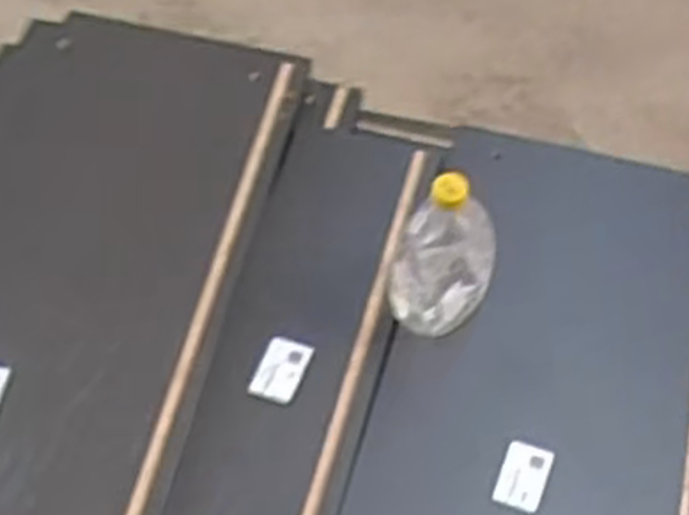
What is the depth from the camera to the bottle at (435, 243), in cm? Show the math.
Edge pixels: (466, 176), (417, 335)
True size parallel to the image plane ≈ 15.5 cm
Apparent size = sqrt((466 - 417)^2 + (335 - 176)^2) = 166 px
Focal length ≈ 1150 px
Distance = focal length * true size / apparent size = 1150 * 15.5 / 166 = 107.4 cm
